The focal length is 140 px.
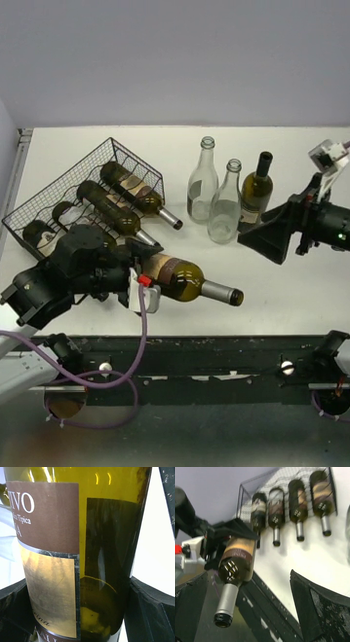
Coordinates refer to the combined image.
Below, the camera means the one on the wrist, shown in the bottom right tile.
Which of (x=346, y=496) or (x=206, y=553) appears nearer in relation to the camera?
(x=206, y=553)

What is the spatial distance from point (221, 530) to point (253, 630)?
0.419 m

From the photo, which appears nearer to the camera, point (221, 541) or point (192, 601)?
point (192, 601)

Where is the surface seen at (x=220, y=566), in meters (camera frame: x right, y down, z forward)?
(-0.085, 0.024, 0.285)

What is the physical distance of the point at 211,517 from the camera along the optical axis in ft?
2.629

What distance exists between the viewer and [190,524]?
326 millimetres

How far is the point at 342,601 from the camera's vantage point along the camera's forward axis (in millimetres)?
73

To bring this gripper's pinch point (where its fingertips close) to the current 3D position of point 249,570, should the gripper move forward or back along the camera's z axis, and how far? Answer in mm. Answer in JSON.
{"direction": "forward", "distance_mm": 146}

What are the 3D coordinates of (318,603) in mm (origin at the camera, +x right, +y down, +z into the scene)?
(33, 29, 87)

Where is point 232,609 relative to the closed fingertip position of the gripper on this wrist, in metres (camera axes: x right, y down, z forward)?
(-0.034, 0.068, 0.078)

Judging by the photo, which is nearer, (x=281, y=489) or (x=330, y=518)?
(x=330, y=518)

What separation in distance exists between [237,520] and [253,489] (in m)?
0.587

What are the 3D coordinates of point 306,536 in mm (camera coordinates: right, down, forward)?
(175, -73, 588)

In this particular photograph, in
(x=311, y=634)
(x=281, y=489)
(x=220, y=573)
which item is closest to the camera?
(x=311, y=634)

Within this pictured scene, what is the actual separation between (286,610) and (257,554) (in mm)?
269

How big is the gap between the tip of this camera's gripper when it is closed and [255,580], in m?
0.476

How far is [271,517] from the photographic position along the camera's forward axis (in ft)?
1.960

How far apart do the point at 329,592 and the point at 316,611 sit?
1.5 cm

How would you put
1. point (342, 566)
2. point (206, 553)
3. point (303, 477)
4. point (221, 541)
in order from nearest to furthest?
point (206, 553) → point (221, 541) → point (342, 566) → point (303, 477)

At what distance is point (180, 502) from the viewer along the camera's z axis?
0.909 ft

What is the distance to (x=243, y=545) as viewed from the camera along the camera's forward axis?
1.031 feet

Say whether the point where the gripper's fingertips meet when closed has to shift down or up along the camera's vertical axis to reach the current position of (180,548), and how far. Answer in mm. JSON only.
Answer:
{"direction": "up", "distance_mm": 31}

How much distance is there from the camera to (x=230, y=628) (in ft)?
1.896

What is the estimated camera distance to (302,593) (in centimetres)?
11.3

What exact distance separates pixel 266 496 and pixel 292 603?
509mm

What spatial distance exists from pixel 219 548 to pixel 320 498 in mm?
402

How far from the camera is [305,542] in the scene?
0.580m
